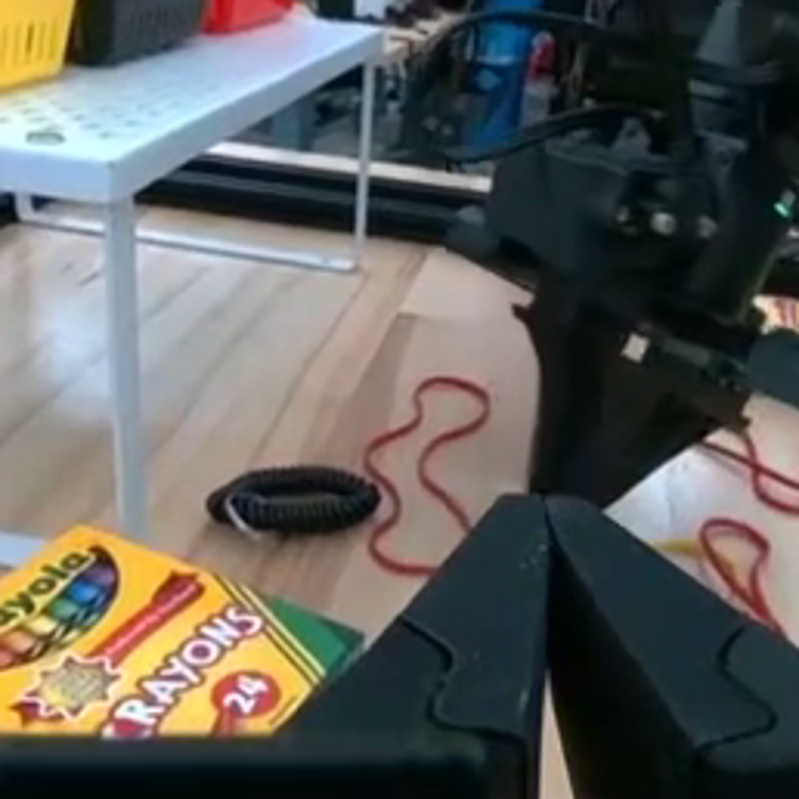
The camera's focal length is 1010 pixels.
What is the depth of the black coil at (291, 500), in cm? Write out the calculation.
Physical size ≈ 5.9 cm
Opposite edges: (209, 500), (379, 500)
Size in pixels = 379 - 209 = 170 px
Depth = focal length · physical size / size in pixels = 1010 · 5.9 / 170 = 35.1 cm
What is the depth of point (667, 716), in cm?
6.3
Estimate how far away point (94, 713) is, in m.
0.231
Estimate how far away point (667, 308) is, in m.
0.315
